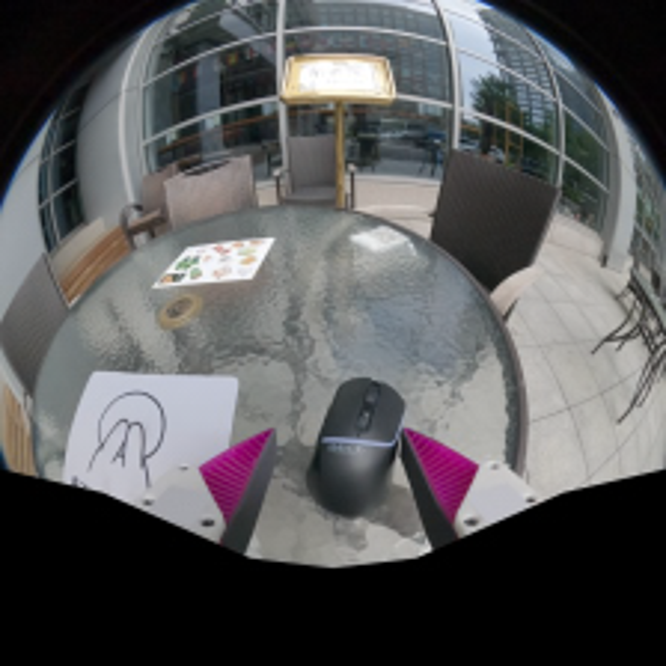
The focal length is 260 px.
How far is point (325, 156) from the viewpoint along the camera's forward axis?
78.70 inches

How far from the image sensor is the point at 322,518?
0.157 m

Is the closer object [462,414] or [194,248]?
[462,414]

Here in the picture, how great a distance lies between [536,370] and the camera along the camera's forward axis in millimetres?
1123

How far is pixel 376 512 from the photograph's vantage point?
15.8 centimetres

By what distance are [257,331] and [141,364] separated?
168 millimetres

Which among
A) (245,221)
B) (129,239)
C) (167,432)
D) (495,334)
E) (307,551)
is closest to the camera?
(307,551)

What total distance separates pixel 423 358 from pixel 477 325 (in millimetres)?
100

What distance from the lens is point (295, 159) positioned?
201.1cm

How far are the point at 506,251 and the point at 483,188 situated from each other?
0.265m

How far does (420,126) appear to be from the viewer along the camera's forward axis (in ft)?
6.636

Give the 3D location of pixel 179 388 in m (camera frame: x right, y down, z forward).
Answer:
(-0.167, 0.060, 0.242)

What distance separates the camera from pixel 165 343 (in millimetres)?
293

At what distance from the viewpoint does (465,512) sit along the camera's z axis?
2.54 inches

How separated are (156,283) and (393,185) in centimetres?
262.8

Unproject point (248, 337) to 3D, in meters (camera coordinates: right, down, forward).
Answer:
(-0.101, 0.006, 0.296)

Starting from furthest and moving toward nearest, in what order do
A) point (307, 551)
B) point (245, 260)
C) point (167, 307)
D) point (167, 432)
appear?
point (245, 260) > point (167, 307) > point (167, 432) > point (307, 551)

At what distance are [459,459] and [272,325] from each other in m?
0.255

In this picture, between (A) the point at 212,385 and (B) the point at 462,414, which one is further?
(A) the point at 212,385

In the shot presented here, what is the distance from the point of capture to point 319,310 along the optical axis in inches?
12.80

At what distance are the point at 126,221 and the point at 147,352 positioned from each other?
105.12 inches

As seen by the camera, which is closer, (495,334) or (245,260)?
(495,334)

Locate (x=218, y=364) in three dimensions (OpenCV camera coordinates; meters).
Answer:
(-0.127, 0.035, 0.267)
